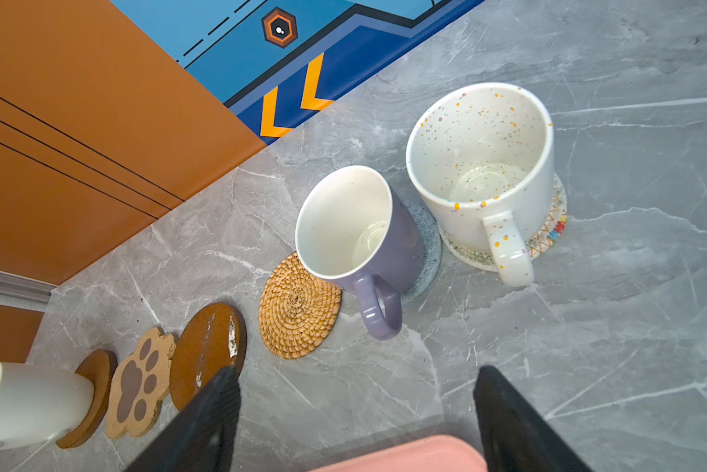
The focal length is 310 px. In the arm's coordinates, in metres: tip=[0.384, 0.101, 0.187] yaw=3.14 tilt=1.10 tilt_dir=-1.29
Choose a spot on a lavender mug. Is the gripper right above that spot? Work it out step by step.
Lavender mug: at (358, 239)
Where the gripper would land: (478, 399)
Gap right in the image ≈ -0.088 m
Gap up in the image ≈ 0.131 m
Image right, in the arm's axes = (cos(yaw), sin(yaw)) = (cos(3.14), sin(3.14)) = (-1.000, 0.002)
Image up, in the arm's axes = (-sin(yaw), cos(yaw)) = (-0.002, -1.000)
Move = gap right × image right + gap up × image up = -0.088 × (-1.000, 0.002) + 0.131 × (-0.002, -1.000) = (0.088, -0.131) m
New position = tip + move = (0.384, 0.101) + (0.088, -0.131) = (0.472, -0.030) m
Length of the move = √(0.088² + (-0.131)²) = 0.158 m
Lined up (within 0.02 m)? 0.158 ≥ 0.02, so no
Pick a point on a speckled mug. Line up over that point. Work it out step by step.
Speckled mug: at (479, 148)
Where the gripper would land: (478, 399)
Gap right in the image ≈ 0.044 m
Gap up in the image ≈ 0.170 m
Image right, in the arm's axes = (cos(yaw), sin(yaw)) = (cos(3.14), sin(3.14)) = (-1.000, 0.002)
Image up, in the arm's axes = (-sin(yaw), cos(yaw)) = (-0.002, -1.000)
Move = gap right × image right + gap up × image up = 0.044 × (-1.000, 0.002) + 0.170 × (-0.002, -1.000) = (-0.044, -0.170) m
New position = tip + move = (0.384, 0.101) + (-0.044, -0.170) = (0.340, -0.069) m
Length of the move = √((-0.044)² + (-0.170)²) = 0.176 m
Lined up before the move (within 0.02 m)? 0.176 ≥ 0.02, so no
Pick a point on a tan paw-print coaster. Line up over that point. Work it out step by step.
Tan paw-print coaster: at (140, 383)
Where the gripper would land: (478, 399)
Gap right in the image ≈ -0.406 m
Gap up in the image ≈ 0.025 m
Image right, in the arm's axes = (cos(yaw), sin(yaw)) = (cos(3.14), sin(3.14)) = (-1.000, 0.002)
Image up, in the arm's axes = (-sin(yaw), cos(yaw)) = (-0.002, -1.000)
Move = gap right × image right + gap up × image up = -0.406 × (-1.000, 0.002) + 0.025 × (-0.002, -1.000) = (0.406, -0.026) m
New position = tip + move = (0.384, 0.101) + (0.406, -0.026) = (0.790, 0.075) m
Length of the move = √(0.406² + (-0.026)²) = 0.407 m
Lined up before the move (within 0.02 m)? 0.407 ≥ 0.02, so no
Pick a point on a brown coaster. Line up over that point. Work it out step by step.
Brown coaster: at (299, 301)
Where the gripper would land: (478, 399)
Gap right in the image ≈ -0.167 m
Gap up in the image ≈ 0.088 m
Image right, in the arm's axes = (cos(yaw), sin(yaw)) = (cos(3.14), sin(3.14)) = (-1.000, 0.002)
Image up, in the arm's axes = (-sin(yaw), cos(yaw)) = (-0.002, -1.000)
Move = gap right × image right + gap up × image up = -0.167 × (-1.000, 0.002) + 0.088 × (-0.002, -1.000) = (0.167, -0.088) m
New position = tip + move = (0.384, 0.101) + (0.167, -0.088) = (0.551, 0.013) m
Length of the move = √(0.167² + (-0.088)²) = 0.189 m
Lined up before the move (within 0.02 m)? 0.189 ≥ 0.02, so no
